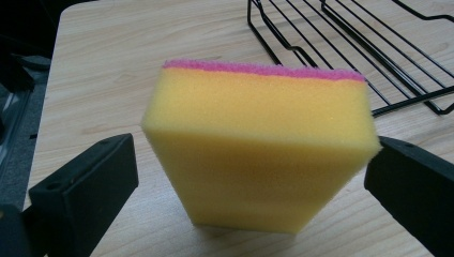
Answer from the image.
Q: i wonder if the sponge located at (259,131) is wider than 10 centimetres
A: Nope
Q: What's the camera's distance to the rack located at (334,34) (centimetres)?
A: 27.5 centimetres
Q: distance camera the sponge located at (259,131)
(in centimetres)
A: 6.7 centimetres
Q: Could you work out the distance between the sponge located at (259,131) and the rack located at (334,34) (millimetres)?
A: 265 millimetres
